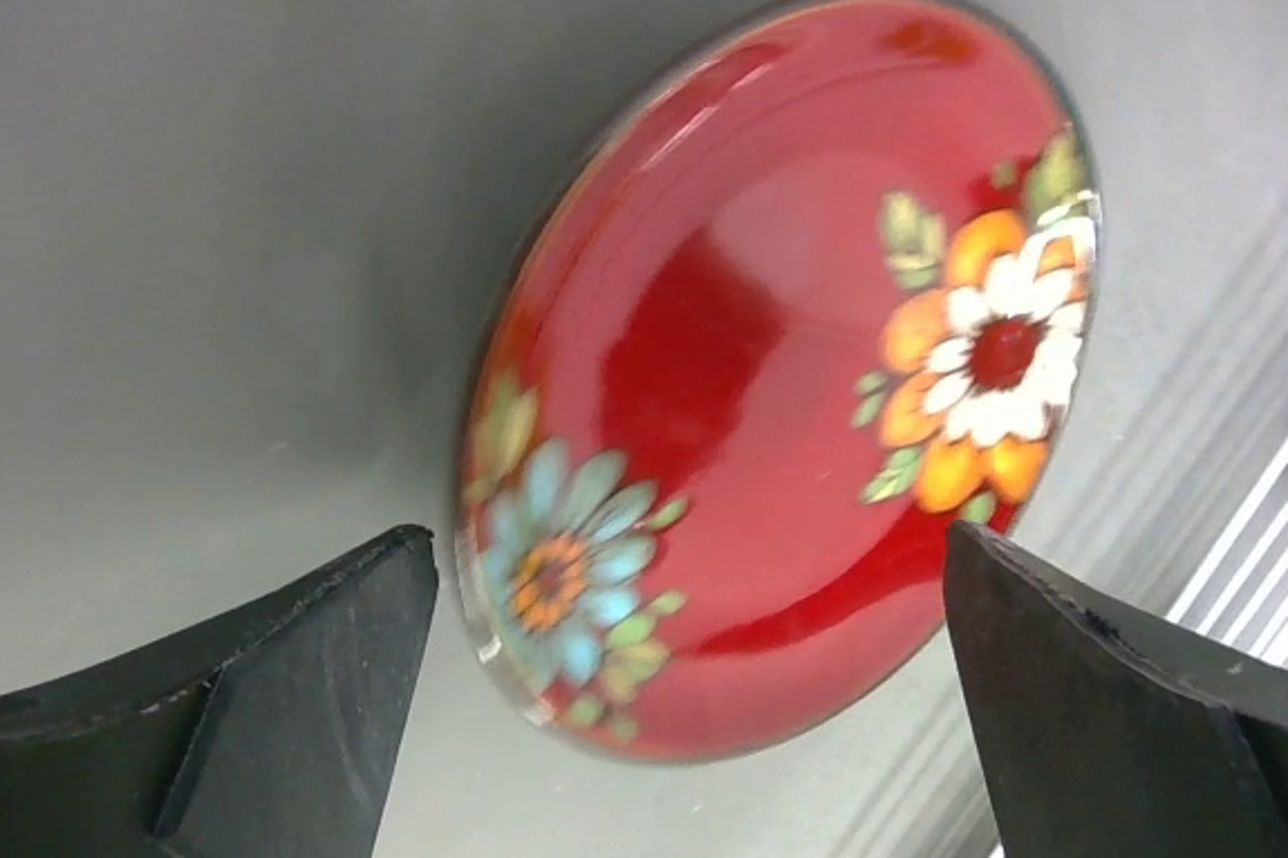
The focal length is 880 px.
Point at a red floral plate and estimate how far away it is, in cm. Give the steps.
Location: (785, 350)
Endpoints: (623, 753), (930, 0)
Span in pixels = sqrt((930 - 623)^2 + (753 - 0)^2) = 813 px
Real span ≈ 15.2 cm
Depth = focal length * real span / span in pixels = 880 * 15.2 / 813 = 16.5 cm
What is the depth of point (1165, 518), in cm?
31.7
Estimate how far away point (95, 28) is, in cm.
11.4
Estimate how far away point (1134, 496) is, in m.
0.300
